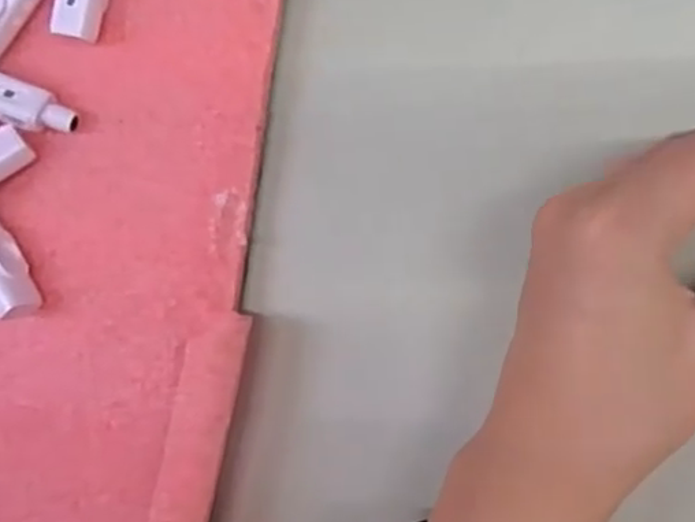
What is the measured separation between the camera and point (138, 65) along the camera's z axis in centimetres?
32.3

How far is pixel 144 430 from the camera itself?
310 mm

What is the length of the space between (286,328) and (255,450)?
48 millimetres

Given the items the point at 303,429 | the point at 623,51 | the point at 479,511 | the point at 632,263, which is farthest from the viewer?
the point at 303,429

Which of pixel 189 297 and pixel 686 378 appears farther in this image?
pixel 189 297

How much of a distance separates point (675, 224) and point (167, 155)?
0.193 m

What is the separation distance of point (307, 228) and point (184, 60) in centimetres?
8.0

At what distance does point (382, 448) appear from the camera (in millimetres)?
299

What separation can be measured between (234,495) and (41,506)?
7.3 cm

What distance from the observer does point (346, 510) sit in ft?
1.001

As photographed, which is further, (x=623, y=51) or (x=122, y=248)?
(x=122, y=248)

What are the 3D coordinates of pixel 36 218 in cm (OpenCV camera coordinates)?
(-12.1, -1.7, 33.4)

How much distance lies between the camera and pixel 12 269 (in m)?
0.322

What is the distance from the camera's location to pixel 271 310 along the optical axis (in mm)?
316

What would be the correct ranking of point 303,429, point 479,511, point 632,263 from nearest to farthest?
point 632,263 < point 479,511 < point 303,429

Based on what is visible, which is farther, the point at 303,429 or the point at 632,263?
the point at 303,429

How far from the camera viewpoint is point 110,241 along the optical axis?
32.0cm

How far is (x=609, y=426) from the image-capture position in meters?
0.212

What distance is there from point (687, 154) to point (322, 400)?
0.539 feet

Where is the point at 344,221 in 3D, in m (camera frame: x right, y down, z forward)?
(-0.001, -0.015, 0.305)

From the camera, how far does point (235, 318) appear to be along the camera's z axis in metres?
0.300

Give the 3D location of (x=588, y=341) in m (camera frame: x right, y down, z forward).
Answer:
(0.066, 0.022, 0.212)

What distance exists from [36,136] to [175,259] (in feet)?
0.249
